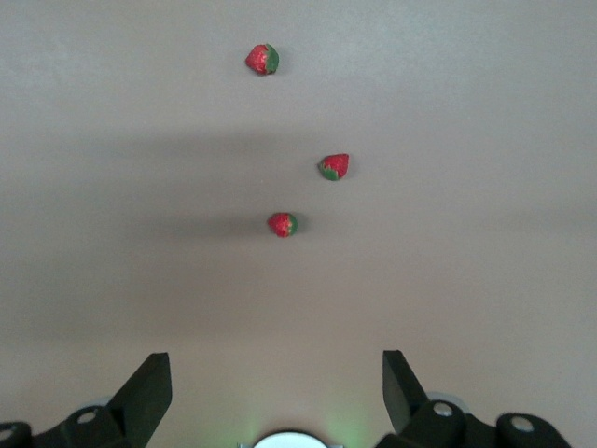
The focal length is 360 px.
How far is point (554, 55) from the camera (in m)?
0.404
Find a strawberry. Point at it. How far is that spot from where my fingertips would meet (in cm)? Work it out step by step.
Where the fingertips would meet: pixel (277, 356), depth: about 16.4 cm
Strawberry: pixel (262, 60), depth: about 38.9 cm
Forward = object depth - fingertip depth = 38.9 - 16.4 = 22.5 cm
Right of the fingertips: about -3.1 cm
Down from the fingertips: about -23.9 cm
Distance = sqrt(forward^2 + right^2 + down^2) = sqrt(22.5^2 + (-3.1)^2 + (-23.9)^2) = 33.0 cm
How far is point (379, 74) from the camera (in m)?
0.418
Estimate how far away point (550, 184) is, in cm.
45.6
